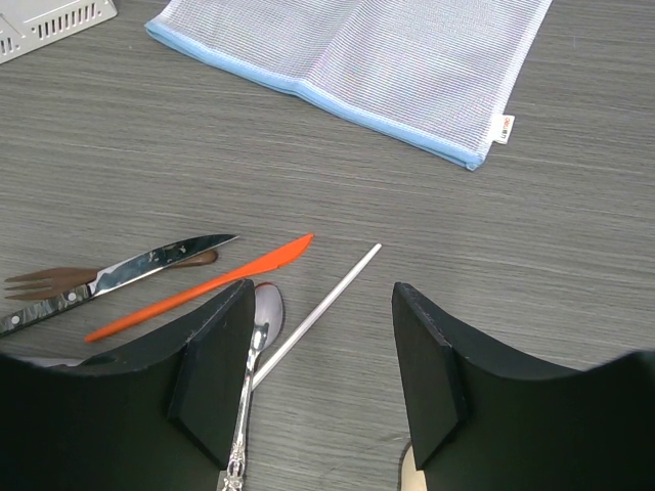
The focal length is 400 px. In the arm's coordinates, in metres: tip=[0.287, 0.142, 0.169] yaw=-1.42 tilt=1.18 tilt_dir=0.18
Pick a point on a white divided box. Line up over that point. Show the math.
White divided box: pixel (33, 25)
Where the gripper would land: (340, 331)
Gap right in the picture ≈ -0.269 m
Gap up in the picture ≈ 0.263 m
Picture right, in the arm's axes = (cos(yaw), sin(yaw)) = (cos(-1.42), sin(-1.42)) = (0.150, -0.989)
Picture up, in the arm's axes = (-sin(yaw), cos(yaw)) = (0.989, 0.150)
Move = gap right * picture right + gap up * picture up = -0.269 * (0.150, -0.989) + 0.263 * (0.989, 0.150) = (0.220, 0.305) m
Goal = tip + move = (0.287, 0.142) + (0.220, 0.305) = (0.507, 0.447) m
Length of the move = sqrt(0.220^2 + 0.305^2) = 0.376 m
Lined up before moving (within 0.02 m)? 0.376 >= 0.02, so no
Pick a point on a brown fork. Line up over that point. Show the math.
Brown fork: pixel (53, 281)
Where the gripper would land: (340, 331)
Gap right in the picture ≈ -0.223 m
Gap up in the picture ≈ 0.037 m
Picture right, in the arm's axes = (cos(yaw), sin(yaw)) = (cos(-1.42), sin(-1.42)) = (0.150, -0.989)
Picture up, in the arm's axes = (-sin(yaw), cos(yaw)) = (0.989, 0.150)
Move = gap right * picture right + gap up * picture up = -0.223 * (0.150, -0.989) + 0.037 * (0.989, 0.150) = (0.003, 0.226) m
Goal = tip + move = (0.287, 0.142) + (0.003, 0.226) = (0.290, 0.368) m
Length of the move = sqrt(0.003^2 + 0.226^2) = 0.226 m
Lined up before moving (within 0.02 m)? 0.226 >= 0.02, so no
